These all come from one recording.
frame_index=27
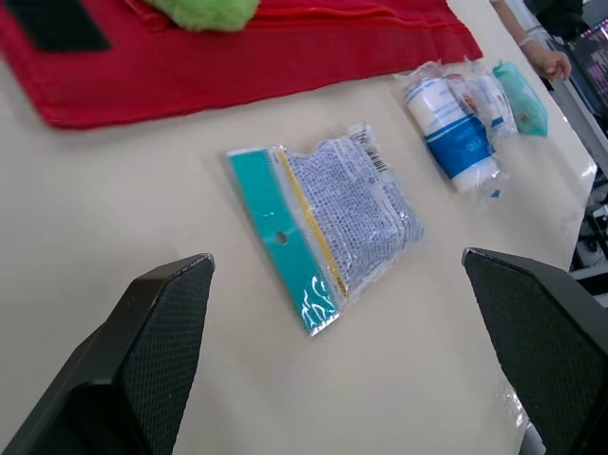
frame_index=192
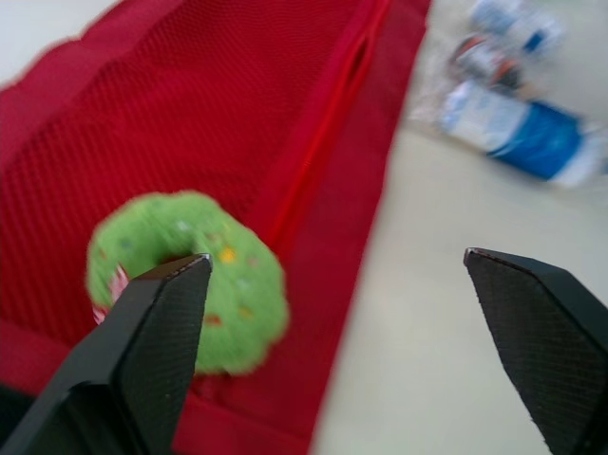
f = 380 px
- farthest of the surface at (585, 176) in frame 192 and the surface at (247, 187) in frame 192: The surface at (585, 176) in frame 192
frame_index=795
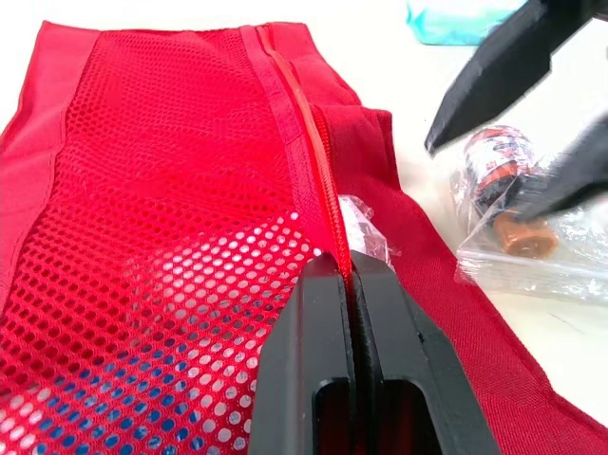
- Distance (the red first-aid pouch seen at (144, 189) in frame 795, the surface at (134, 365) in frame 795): 6.9 cm
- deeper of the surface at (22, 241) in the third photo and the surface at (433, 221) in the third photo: The surface at (433, 221) in the third photo
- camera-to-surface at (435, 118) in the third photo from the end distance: 26.3 cm
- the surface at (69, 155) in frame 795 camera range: 16.6 cm
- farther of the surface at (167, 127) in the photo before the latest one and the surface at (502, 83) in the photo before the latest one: The surface at (502, 83) in the photo before the latest one
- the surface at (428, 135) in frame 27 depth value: 26.4 cm
